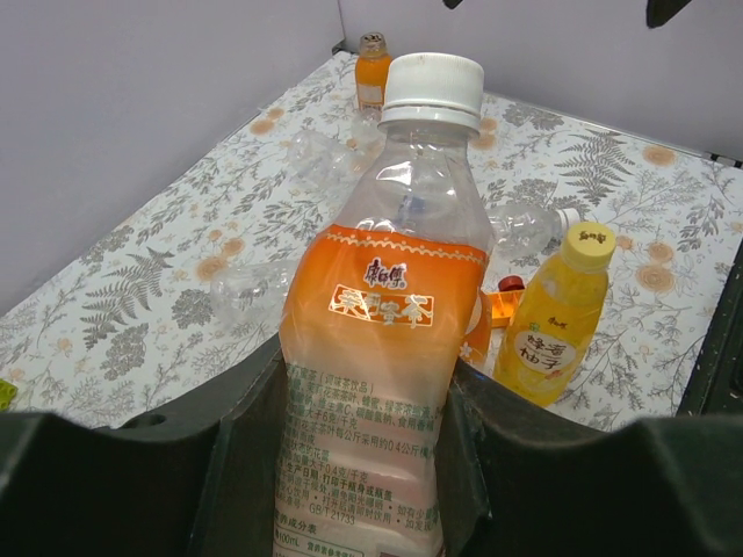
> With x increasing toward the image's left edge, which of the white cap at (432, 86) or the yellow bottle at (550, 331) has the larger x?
the white cap
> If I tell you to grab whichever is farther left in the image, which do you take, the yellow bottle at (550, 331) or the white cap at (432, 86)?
the white cap
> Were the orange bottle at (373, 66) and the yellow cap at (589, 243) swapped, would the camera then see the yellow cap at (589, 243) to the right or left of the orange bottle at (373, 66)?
left
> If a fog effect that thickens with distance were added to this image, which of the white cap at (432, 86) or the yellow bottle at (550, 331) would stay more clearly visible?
the white cap
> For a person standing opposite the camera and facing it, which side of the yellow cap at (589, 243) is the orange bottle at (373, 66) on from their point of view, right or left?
right
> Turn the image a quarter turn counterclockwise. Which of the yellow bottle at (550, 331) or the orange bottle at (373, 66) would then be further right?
the yellow bottle
